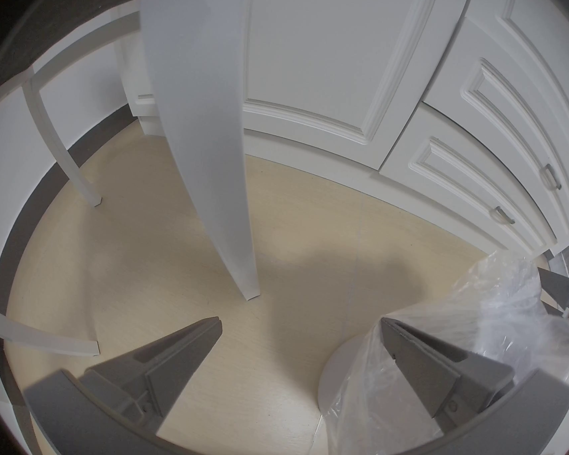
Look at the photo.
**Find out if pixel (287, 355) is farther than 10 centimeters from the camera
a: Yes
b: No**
a: Yes

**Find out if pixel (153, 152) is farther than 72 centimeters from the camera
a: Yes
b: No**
b: No

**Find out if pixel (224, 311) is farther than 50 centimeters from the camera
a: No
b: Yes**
a: No

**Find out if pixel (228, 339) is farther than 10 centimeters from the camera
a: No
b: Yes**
b: Yes

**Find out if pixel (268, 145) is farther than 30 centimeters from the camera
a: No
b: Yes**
b: Yes

